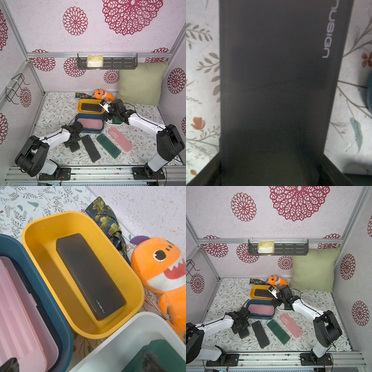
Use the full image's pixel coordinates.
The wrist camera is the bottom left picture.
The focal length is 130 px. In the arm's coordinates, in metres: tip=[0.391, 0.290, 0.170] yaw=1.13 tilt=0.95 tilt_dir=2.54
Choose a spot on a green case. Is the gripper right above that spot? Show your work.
Green case: pixel (176, 371)
Where the gripper would land: (67, 364)
Gap right in the image: about 0.187 m
Gap up in the image: about -0.009 m
Image right, in the arm's axes = (cos(yaw), sin(yaw)) = (cos(1.13), sin(1.13)) = (0.427, 0.904)
Image up, in the arm's axes = (-sin(yaw), cos(yaw)) = (-0.904, 0.427)
Move = gap right * image right + gap up * image up = 0.187 * (0.427, 0.904) + (-0.009) * (-0.904, 0.427) = (0.088, 0.165) m
Goal = tip + move = (0.391, 0.290) + (0.088, 0.165) = (0.479, 0.455) m
Distance to move = sqrt(0.088^2 + 0.165^2) = 0.187 m
Lined up (within 0.02 m)? 0.187 >= 0.02, so no
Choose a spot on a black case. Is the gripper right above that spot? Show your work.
Black case: pixel (89, 276)
Where the gripper would land: (67, 364)
Gap right in the image: about 0.043 m
Gap up in the image: about 0.156 m
Image right, in the arm's axes = (cos(yaw), sin(yaw)) = (cos(1.13), sin(1.13)) = (0.427, 0.904)
Image up, in the arm's axes = (-sin(yaw), cos(yaw)) = (-0.904, 0.427)
Move = gap right * image right + gap up * image up = 0.043 * (0.427, 0.904) + 0.156 * (-0.904, 0.427) = (-0.123, 0.105) m
Goal = tip + move = (0.391, 0.290) + (-0.123, 0.105) = (0.268, 0.395) m
Distance to move = sqrt((-0.123)^2 + 0.105^2) = 0.162 m
Lined up (within 0.02 m)? 0.162 >= 0.02, so no
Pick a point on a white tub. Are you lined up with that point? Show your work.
White tub: pixel (106, 355)
Where the gripper would land: (67, 364)
Gap right in the image: about 0.084 m
Gap up in the image: about 0.013 m
Image right, in the arm's axes = (cos(yaw), sin(yaw)) = (cos(1.13), sin(1.13)) = (0.427, 0.904)
Image up, in the arm's axes = (-sin(yaw), cos(yaw)) = (-0.904, 0.427)
Move = gap right * image right + gap up * image up = 0.084 * (0.427, 0.904) + 0.013 * (-0.904, 0.427) = (0.024, 0.081) m
Goal = tip + move = (0.391, 0.290) + (0.024, 0.081) = (0.415, 0.371) m
Distance to move = sqrt(0.024^2 + 0.081^2) = 0.084 m
Lined up (within 0.02 m)? 0.084 >= 0.02, so no
